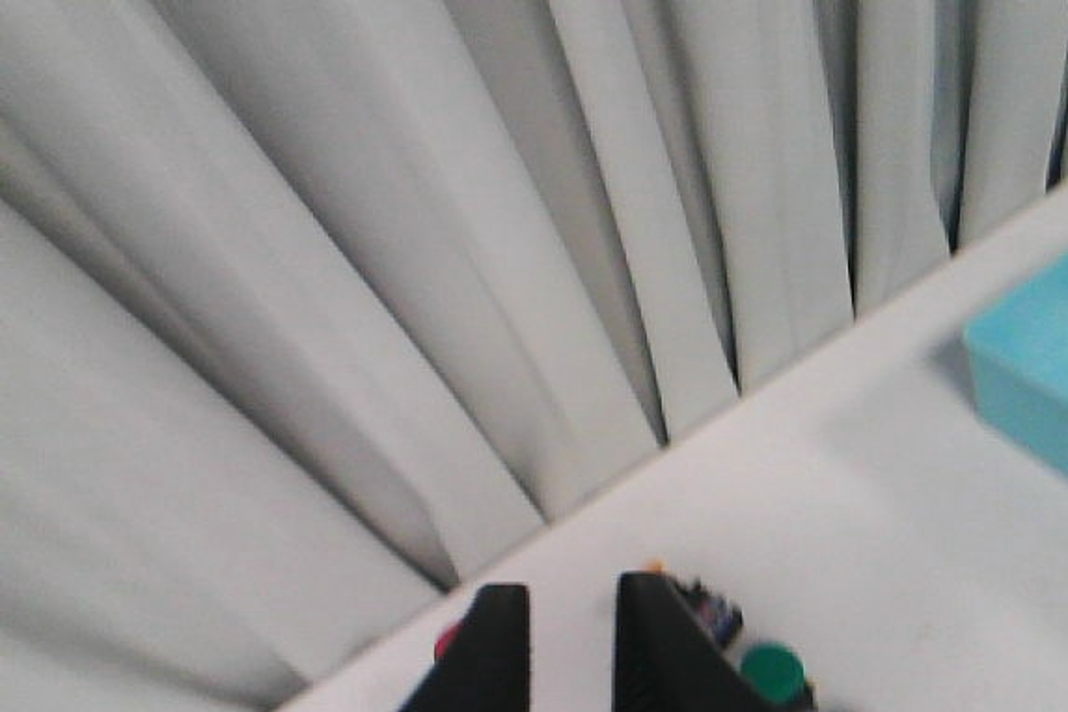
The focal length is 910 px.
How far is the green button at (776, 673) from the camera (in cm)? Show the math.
Actual span ≈ 3.8 cm
Edges: (751, 648), (797, 694)
Span in pixels = √((797 - 751)² + (694 - 648)²) = 65 px
Depth = focal length · actual span / span in pixels = 910 · 3.8 / 65 = 53.2 cm
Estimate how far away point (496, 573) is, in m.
0.758
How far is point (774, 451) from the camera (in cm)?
75.2
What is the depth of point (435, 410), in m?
0.608
